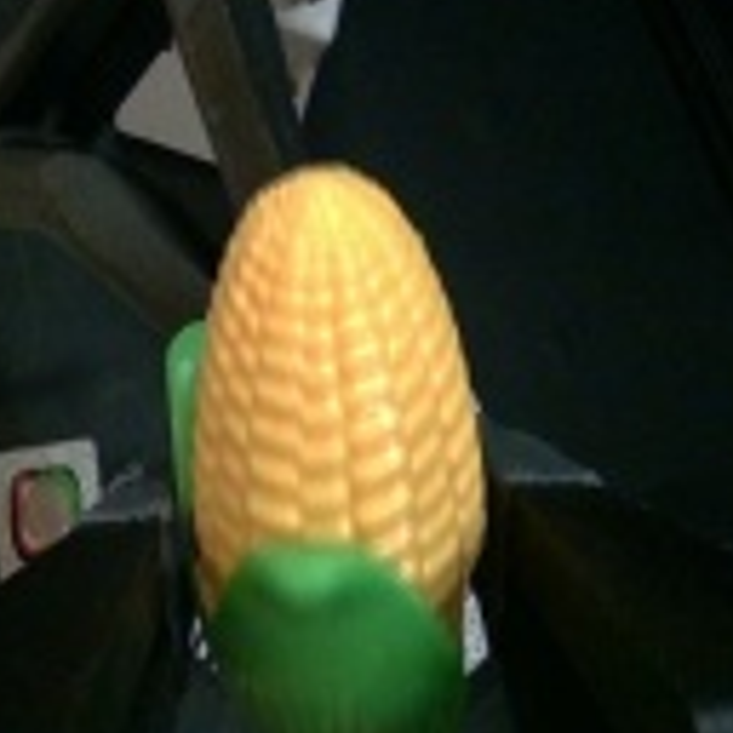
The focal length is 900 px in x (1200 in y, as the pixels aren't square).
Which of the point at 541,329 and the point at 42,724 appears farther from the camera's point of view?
the point at 541,329

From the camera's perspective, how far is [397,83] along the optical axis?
0.432m

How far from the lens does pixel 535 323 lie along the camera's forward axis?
40.9cm

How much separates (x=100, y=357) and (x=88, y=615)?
0.264 m

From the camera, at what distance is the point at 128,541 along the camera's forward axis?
106 mm

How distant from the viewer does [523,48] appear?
46.5 cm

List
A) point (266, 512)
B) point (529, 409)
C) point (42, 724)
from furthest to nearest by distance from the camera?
point (529, 409) → point (266, 512) → point (42, 724)

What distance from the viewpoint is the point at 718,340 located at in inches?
17.25

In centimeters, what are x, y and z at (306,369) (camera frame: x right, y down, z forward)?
(-0.7, 0.0, 10.1)

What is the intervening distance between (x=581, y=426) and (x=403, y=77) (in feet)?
0.486

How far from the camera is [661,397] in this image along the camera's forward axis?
41.6cm

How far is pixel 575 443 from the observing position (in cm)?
39.4

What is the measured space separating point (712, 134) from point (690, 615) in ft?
1.434

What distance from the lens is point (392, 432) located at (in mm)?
102

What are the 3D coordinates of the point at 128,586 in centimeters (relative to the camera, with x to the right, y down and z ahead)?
(-2.6, 1.8, 9.6)

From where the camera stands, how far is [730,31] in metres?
0.504

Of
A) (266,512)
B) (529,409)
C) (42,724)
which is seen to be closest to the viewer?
(42,724)

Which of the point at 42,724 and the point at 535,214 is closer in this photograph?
the point at 42,724

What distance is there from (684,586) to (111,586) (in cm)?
6.0

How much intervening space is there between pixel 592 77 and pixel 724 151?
0.075 metres

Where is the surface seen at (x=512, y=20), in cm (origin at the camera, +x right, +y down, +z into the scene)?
(7.4, -13.3, 46.9)

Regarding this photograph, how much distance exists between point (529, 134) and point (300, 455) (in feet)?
1.205
